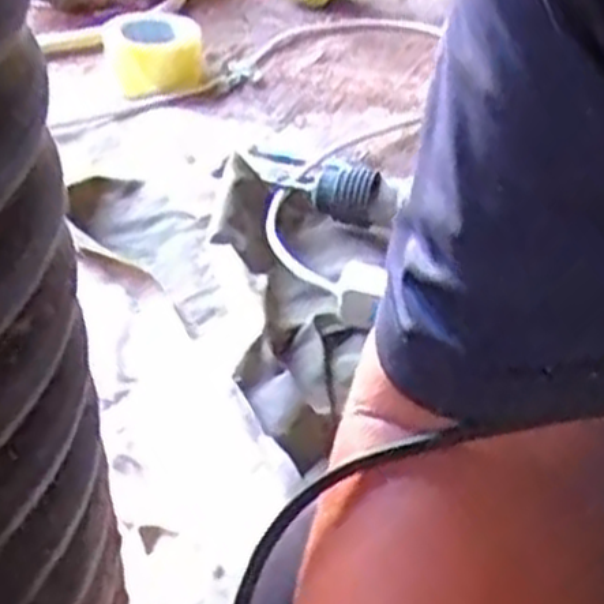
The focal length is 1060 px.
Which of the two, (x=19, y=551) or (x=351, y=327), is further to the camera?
(x=351, y=327)

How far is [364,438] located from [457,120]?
108mm

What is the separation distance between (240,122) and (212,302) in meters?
0.285

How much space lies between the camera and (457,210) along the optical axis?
27.6 centimetres

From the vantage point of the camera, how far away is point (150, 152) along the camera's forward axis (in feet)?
3.543

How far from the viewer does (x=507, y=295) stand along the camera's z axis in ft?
0.911

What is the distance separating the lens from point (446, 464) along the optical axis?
304mm

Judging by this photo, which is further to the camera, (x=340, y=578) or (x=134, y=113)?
(x=134, y=113)

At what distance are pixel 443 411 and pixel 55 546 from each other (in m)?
0.196

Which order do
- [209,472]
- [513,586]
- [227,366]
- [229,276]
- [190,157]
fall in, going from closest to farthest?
[513,586]
[209,472]
[227,366]
[229,276]
[190,157]

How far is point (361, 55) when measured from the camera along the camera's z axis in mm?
1247

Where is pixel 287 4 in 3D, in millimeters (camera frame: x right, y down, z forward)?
(-18, -370, 1346)

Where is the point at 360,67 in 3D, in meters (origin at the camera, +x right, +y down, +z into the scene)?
(0.068, -0.269, 1.230)

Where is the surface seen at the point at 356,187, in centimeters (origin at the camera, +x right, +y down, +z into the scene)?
(5.0, -10.5, 97.9)

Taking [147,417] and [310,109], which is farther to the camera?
[310,109]

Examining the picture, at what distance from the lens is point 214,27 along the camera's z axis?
1271mm

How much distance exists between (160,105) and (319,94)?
0.578 ft

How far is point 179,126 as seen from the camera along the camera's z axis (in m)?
1.119

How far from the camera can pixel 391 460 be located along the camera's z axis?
0.311 meters

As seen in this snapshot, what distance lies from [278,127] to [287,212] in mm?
190

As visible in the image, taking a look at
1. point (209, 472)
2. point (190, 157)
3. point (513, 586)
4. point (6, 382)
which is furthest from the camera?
point (190, 157)

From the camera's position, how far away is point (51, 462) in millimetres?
413

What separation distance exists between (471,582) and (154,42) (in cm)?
96.0
